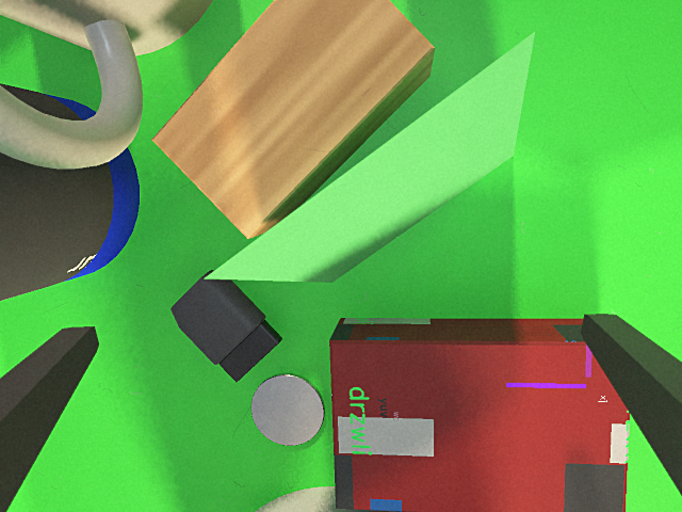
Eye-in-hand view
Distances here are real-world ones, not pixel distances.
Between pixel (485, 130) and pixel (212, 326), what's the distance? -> 97 millimeters
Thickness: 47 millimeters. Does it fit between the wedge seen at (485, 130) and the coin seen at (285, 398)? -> no
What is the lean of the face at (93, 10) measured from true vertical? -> 0°
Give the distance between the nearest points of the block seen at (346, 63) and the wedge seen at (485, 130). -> 5 millimeters
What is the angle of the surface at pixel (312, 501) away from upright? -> 8°
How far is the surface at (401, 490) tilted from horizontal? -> 0°
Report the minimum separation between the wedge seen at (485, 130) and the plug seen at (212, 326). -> 22 millimeters
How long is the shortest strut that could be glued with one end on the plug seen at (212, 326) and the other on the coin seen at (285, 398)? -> 6 millimeters
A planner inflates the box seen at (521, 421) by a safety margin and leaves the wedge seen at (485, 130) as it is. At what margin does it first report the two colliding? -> 11 millimeters
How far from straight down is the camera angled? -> 11°
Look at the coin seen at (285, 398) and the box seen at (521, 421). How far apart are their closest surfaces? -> 6 millimeters
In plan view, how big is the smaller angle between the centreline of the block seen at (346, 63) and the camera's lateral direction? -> 44°
